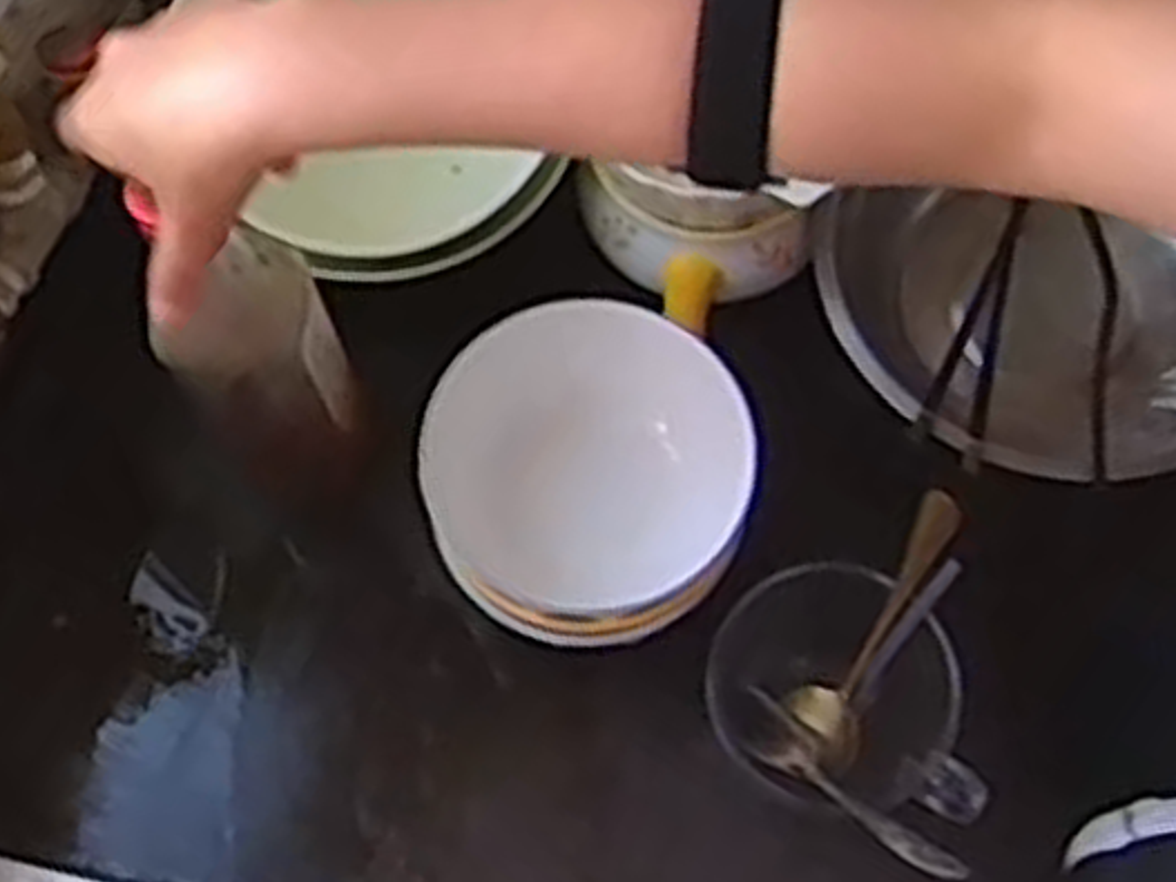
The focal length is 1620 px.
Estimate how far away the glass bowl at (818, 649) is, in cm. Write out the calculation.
Opposite edges: (703, 685), (963, 687)
True span parallel to the image plane ≈ 11.5 cm
Span in pixels = √((963 - 703)² + (687 - 685)²) = 260 px
Depth = focal length · true span / span in pixels = 1620 · 11.5 / 260 = 71.7 cm
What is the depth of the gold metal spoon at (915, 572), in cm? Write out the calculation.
Opposite edges: (941, 488), (816, 751)
True span parallel to the image plane ≈ 12.5 cm
Span in pixels = √((941 - 816)² + (751 - 488)²) = 291 px
Depth = focal length · true span / span in pixels = 1620 · 12.5 / 291 = 69.6 cm
